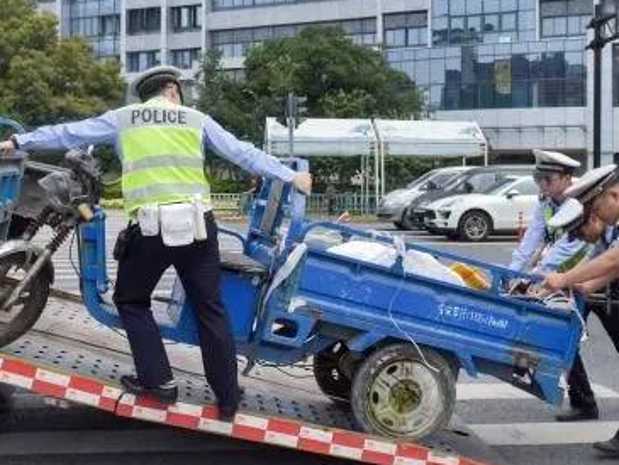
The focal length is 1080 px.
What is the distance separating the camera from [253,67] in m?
44.6

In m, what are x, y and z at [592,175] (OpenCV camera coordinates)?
(1.44, -0.29, 5.49)

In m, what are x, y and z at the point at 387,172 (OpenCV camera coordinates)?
(2.53, -1.96, 34.96)

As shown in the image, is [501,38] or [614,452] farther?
[501,38]

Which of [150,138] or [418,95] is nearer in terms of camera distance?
[150,138]

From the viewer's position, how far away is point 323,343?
5729 mm

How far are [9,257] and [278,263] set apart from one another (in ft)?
4.55

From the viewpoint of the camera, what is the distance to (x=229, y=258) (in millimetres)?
5709

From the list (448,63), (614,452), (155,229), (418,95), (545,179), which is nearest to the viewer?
(155,229)

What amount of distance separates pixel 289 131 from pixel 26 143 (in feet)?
78.0

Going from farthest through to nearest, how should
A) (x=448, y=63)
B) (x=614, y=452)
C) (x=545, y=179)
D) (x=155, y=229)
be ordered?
1. (x=448, y=63)
2. (x=545, y=179)
3. (x=614, y=452)
4. (x=155, y=229)

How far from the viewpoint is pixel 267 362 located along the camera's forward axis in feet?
19.1

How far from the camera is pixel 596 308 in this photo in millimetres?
7025

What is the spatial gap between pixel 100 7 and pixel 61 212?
66.9m

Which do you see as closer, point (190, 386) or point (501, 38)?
point (190, 386)

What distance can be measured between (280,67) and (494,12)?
55.9ft

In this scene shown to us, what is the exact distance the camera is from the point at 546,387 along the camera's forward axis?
19.4 feet

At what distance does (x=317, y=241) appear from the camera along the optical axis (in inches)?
228

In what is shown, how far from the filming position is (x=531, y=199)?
22429 millimetres

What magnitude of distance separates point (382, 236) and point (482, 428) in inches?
61.6

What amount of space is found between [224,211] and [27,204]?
22.6m

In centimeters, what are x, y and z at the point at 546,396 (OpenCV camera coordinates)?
(130, 89, 592)

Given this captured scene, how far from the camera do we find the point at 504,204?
22.4 m
